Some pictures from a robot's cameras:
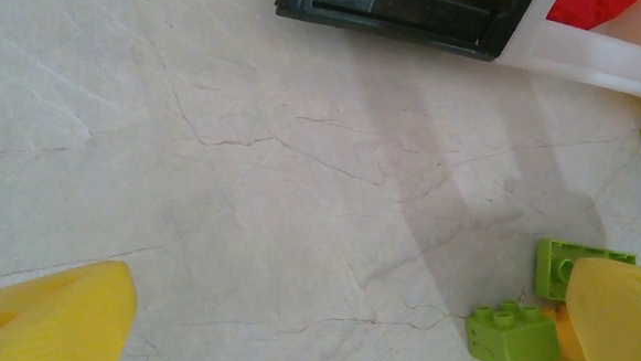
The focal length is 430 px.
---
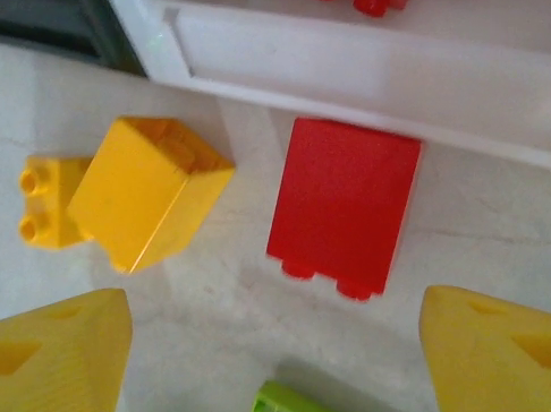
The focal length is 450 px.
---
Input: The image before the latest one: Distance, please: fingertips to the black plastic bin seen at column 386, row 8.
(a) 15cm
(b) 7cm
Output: (a)
